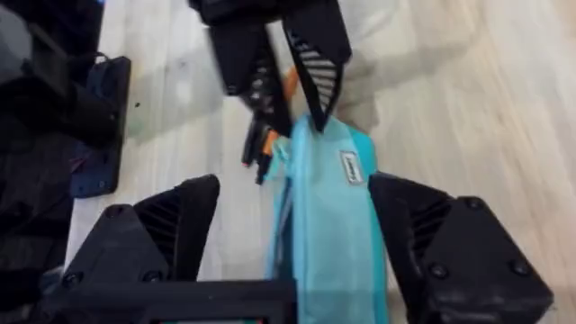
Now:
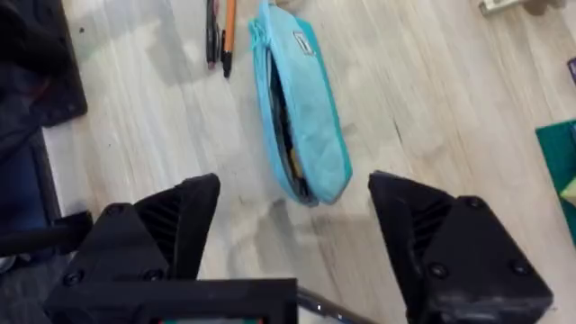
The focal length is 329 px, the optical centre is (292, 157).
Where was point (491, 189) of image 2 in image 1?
out of view
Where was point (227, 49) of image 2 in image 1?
[266, 152]
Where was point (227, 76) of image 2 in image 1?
[260, 181]
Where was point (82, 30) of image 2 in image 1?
[138, 104]
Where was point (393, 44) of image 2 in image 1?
[488, 184]
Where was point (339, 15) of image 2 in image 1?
[414, 132]
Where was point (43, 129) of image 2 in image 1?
[75, 200]
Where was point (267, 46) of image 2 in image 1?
[290, 176]
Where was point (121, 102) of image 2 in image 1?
[148, 187]
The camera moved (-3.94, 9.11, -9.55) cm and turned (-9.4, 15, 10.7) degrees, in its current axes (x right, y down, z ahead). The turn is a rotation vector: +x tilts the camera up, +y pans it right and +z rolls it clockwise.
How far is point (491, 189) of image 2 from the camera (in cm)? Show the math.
Same point in image 1: out of view, so can't triangulate
Depth ≈ 38.1 cm
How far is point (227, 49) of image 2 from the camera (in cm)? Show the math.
Same point in image 1: (266, 152)
Lens distortion: small
Without the rotation = (266, 152) rotated by (9.4, -15, -10.7) degrees = (169, 109)
Parallax in y = 109 - 49 = 60 px
Pixels from centre = 109 - 157 = -48 px
Depth = (focal length × move down - pixels from centre × move ahead) / parallax = (329 × 9.11 - (-48) × (-9.55)) / 60 = (2997.19 - 458.4) / 60 = 2538.79 / 60 = 42.3 cm
